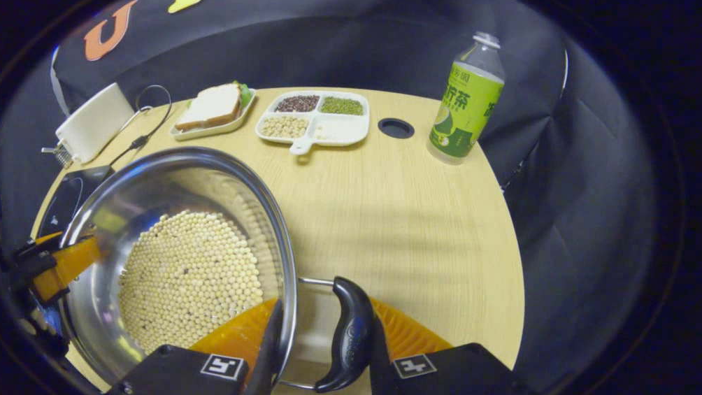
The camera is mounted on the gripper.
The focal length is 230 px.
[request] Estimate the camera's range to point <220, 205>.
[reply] Roughly 0.189 m from the viewpoint.
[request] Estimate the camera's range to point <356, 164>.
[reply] Roughly 0.269 m from the viewpoint.
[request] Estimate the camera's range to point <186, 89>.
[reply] Roughly 0.470 m from the viewpoint.
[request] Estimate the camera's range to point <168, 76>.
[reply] Roughly 0.412 m from the viewpoint.
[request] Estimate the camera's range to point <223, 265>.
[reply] Roughly 0.171 m from the viewpoint.
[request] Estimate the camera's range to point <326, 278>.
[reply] Roughly 0.178 m from the viewpoint.
